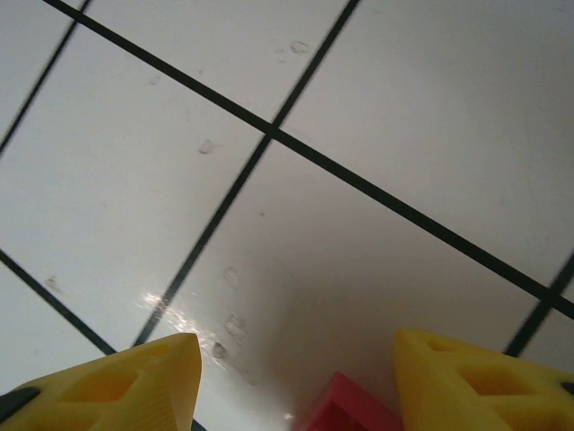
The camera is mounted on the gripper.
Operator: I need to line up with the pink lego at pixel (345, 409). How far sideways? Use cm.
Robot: 1.5 right
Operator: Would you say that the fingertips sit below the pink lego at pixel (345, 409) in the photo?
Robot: no
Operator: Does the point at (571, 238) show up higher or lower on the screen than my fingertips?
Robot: higher
